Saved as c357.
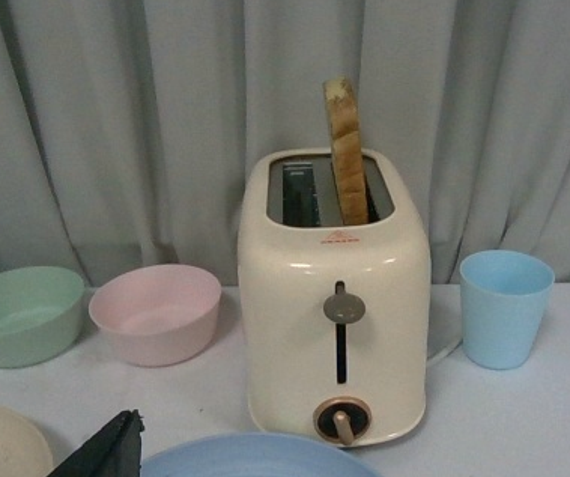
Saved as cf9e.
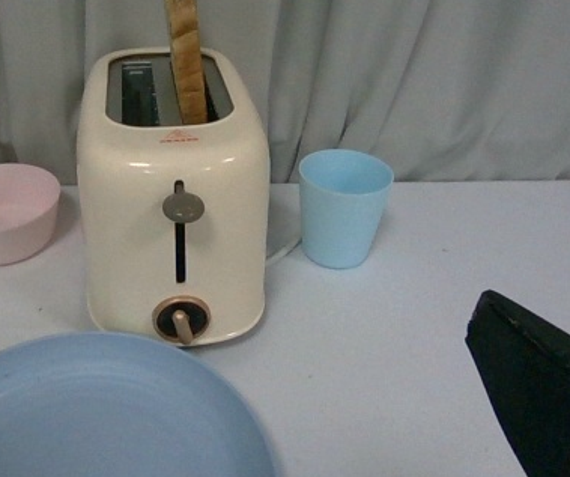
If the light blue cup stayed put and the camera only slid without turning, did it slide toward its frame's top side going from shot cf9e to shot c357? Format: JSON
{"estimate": "yes"}
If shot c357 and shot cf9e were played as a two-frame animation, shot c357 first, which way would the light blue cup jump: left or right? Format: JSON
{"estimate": "left"}
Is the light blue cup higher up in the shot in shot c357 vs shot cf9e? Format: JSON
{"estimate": "no"}
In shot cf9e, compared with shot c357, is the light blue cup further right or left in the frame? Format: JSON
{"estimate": "left"}
